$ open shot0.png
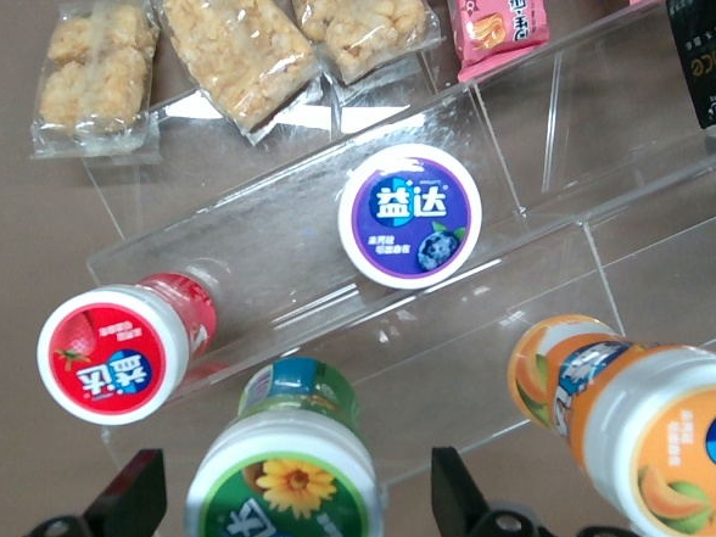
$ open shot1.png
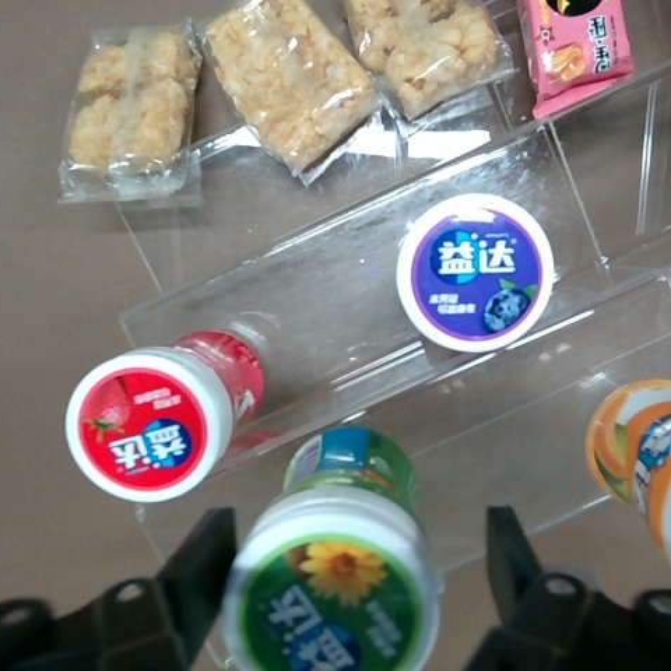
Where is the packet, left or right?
right
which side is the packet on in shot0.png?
left
